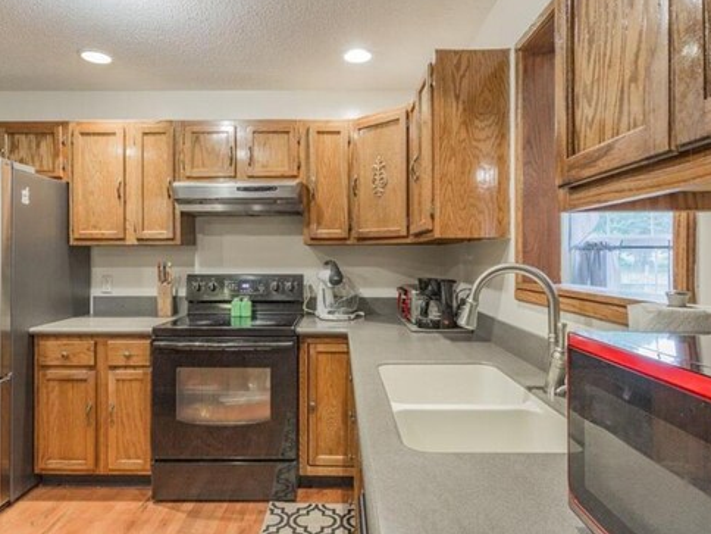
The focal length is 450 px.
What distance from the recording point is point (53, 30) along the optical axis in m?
2.15

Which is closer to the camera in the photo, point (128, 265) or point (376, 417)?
point (376, 417)

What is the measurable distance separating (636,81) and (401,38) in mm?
1988

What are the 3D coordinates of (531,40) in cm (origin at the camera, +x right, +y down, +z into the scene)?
(65, -85, 173)

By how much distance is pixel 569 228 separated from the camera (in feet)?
6.19

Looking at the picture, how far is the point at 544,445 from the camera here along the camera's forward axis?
1.23 m

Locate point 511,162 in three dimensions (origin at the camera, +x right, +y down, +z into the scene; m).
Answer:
(0.65, -0.44, 1.93)

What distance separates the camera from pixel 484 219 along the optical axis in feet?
6.48

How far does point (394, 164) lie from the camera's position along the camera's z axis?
2.59 metres

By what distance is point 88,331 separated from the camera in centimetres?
238

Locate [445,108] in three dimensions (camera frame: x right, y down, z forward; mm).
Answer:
(378, -674, 1940)

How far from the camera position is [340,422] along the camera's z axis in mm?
2441

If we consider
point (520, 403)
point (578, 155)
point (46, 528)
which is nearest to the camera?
point (578, 155)

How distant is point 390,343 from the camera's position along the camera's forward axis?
206cm

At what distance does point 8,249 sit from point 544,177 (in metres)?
2.54

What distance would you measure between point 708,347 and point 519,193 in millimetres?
1344

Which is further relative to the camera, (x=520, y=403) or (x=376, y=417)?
(x=520, y=403)

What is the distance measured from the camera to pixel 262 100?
3050 mm

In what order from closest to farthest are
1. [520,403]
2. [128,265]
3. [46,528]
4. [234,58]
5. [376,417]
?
[376,417], [520,403], [46,528], [234,58], [128,265]

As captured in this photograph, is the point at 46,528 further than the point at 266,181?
No

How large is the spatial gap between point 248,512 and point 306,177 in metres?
1.89

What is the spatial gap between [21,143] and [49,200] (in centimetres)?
54

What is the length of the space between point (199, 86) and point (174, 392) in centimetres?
196
